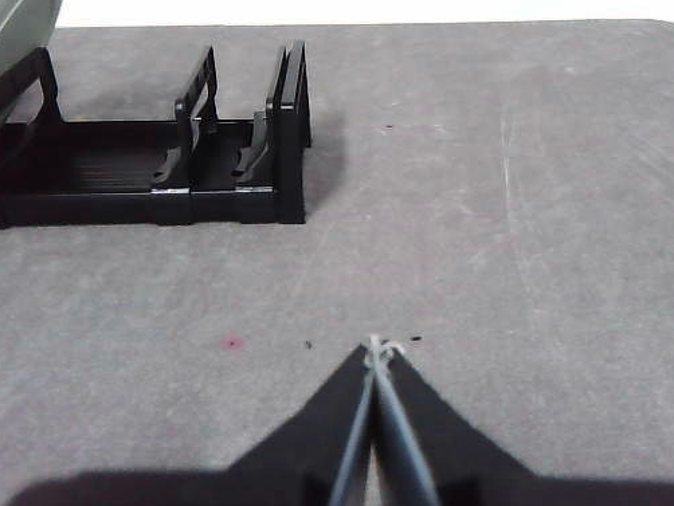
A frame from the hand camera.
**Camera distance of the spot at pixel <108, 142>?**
455 mm

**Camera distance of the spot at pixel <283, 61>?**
400 mm

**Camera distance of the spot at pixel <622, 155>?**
433 mm

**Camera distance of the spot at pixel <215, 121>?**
449 mm

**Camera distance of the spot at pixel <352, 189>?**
409 mm

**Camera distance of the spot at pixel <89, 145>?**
455 mm

